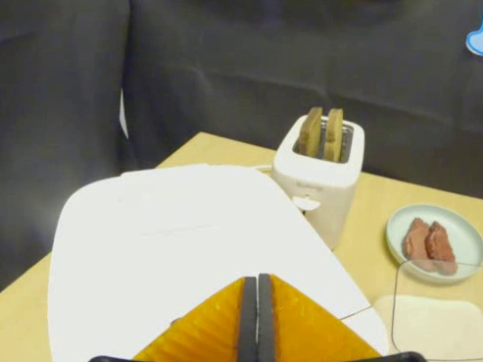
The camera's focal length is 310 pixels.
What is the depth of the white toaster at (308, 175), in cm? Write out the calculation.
Real size ≈ 12.6 cm
Opposite edges: (273, 165), (353, 189)
Size in pixels = √((353 - 273)² + (189 - 165)²) = 84 px
Depth = focal length · real size / size in pixels = 310 · 12.6 / 84 = 46.5 cm
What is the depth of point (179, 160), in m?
0.778
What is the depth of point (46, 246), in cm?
80.2
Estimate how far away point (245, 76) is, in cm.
79.5
